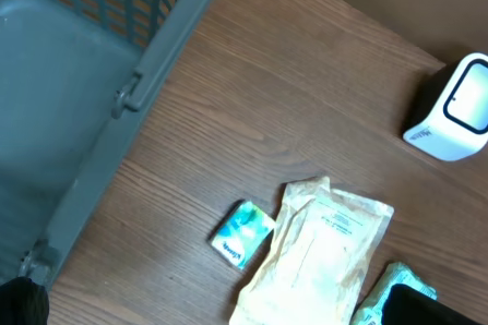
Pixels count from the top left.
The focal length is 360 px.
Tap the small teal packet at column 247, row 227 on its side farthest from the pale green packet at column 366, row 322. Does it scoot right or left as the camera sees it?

Right

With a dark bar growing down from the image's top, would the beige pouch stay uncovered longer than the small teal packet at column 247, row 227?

Yes

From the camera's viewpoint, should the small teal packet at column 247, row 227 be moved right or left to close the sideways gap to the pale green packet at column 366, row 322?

Right

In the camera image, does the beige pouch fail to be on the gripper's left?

Yes

